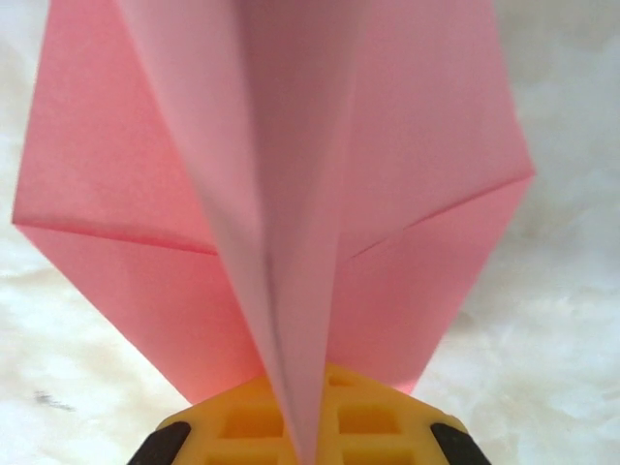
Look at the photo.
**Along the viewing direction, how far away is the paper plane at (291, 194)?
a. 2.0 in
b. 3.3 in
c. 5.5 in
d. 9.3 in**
b

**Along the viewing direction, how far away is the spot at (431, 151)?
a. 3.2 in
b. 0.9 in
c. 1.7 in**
a

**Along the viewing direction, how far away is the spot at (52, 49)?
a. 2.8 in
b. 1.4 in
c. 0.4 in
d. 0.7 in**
a

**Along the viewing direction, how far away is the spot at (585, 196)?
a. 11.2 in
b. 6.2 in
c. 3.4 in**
c

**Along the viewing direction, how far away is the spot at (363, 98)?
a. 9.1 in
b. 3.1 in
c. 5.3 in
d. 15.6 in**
b

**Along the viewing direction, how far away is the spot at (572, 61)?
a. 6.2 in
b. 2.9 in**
b

